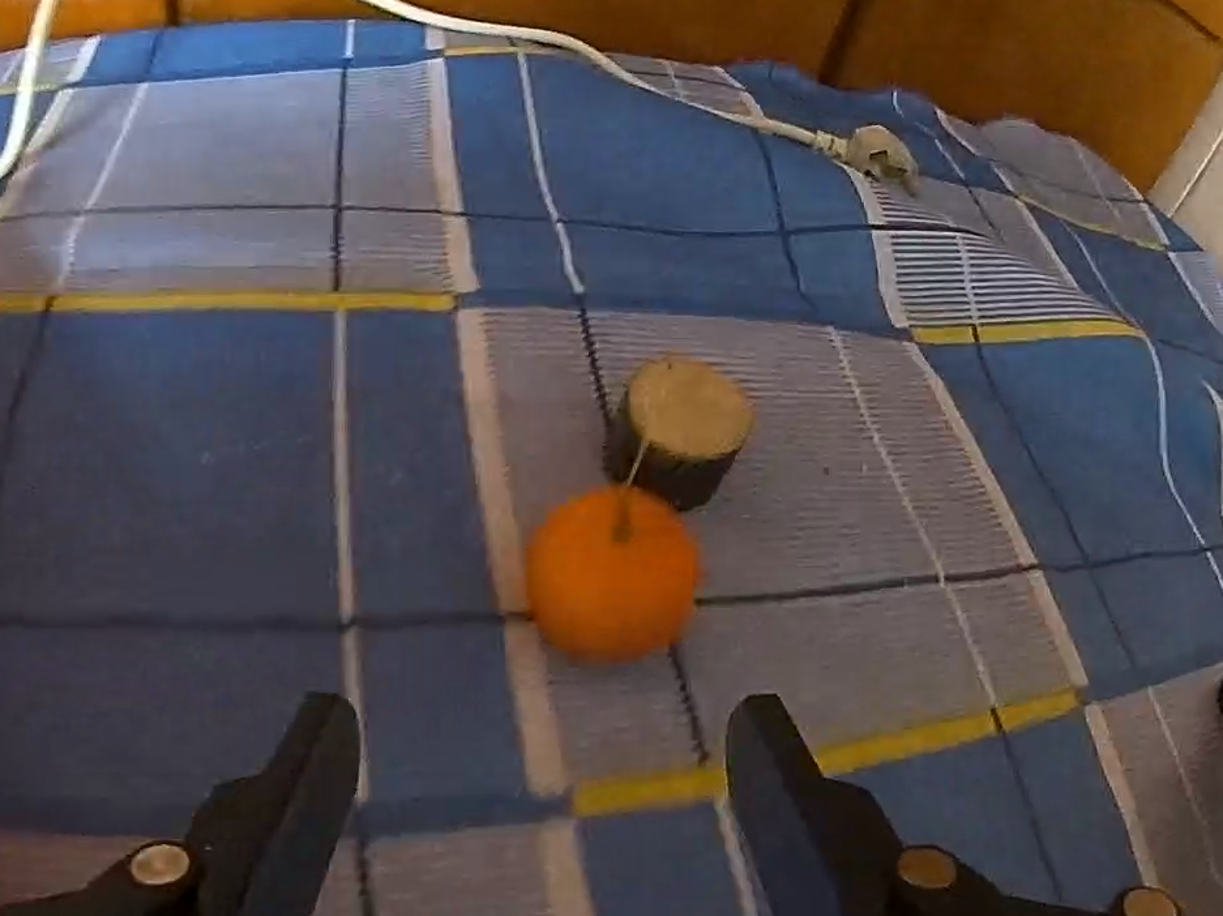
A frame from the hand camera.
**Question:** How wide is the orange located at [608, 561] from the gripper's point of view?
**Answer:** 36mm

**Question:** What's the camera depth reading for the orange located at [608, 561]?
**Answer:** I'd estimate 163mm.

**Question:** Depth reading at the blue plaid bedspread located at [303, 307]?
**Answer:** Around 228mm.

